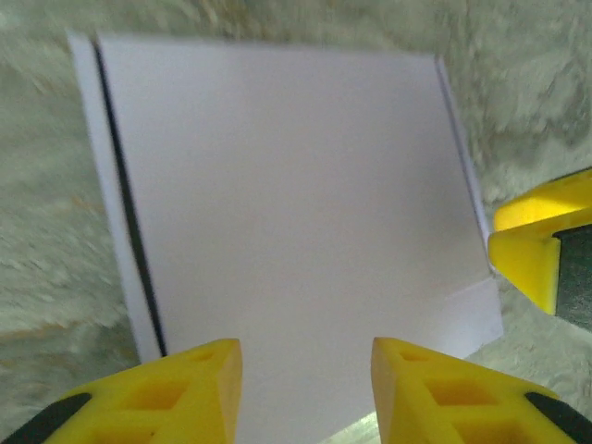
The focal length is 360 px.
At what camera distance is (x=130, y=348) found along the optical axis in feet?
0.52

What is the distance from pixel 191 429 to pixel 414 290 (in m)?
0.16

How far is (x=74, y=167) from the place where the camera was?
15.8 cm

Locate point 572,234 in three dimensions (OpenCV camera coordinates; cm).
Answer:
(10.4, 0.5, 13.8)

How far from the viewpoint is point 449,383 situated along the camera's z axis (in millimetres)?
70

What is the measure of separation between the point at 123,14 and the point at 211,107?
78 mm

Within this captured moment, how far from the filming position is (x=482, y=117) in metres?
0.31

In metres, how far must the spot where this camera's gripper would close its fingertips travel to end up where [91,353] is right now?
0.11

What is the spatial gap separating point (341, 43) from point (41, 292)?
224 mm

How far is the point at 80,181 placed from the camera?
15.8cm

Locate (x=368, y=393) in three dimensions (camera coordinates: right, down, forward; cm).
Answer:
(3.4, 8.5, 17.9)

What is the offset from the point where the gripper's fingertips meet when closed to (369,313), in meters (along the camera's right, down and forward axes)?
(0.034, 0.011, 0.091)

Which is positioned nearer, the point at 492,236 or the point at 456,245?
the point at 492,236

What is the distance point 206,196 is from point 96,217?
5.5cm

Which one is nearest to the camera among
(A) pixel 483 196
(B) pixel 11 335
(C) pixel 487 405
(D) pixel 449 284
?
(C) pixel 487 405

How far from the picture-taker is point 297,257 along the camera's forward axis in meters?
0.17

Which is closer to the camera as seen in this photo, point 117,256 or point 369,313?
point 117,256

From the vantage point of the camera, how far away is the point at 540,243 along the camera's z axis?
0.15m

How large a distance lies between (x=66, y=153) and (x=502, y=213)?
22.3 cm

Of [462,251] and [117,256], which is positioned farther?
[462,251]

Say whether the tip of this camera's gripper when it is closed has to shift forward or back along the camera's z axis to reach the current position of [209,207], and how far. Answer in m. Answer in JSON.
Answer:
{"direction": "forward", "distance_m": 0.053}

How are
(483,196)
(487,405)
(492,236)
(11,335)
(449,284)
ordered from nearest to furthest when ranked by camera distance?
(487,405) < (11,335) < (492,236) < (449,284) < (483,196)

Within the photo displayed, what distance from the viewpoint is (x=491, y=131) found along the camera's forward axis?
0.31 metres

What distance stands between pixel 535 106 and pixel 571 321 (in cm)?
28.5

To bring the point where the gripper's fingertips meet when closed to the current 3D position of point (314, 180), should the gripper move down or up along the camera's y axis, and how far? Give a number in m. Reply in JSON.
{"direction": "up", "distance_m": 0.055}

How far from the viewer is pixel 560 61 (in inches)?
15.55

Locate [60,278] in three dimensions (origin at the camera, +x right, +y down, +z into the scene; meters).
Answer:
(-0.100, 0.023, 0.150)
